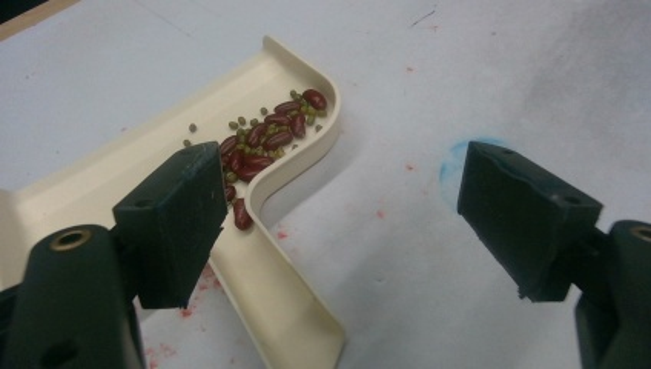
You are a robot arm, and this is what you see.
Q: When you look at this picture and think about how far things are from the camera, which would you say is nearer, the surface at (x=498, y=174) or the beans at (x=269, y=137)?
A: surface at (x=498, y=174)
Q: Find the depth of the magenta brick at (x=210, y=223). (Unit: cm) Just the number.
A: No magenta brick in this image.
